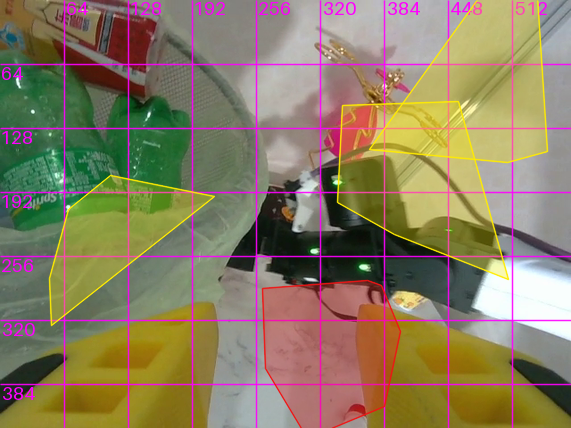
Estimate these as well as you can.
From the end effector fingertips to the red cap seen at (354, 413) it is 425 mm.
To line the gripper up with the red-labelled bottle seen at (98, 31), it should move 122 mm to the left and 65 mm up.
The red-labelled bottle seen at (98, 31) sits 219 mm from the camera.
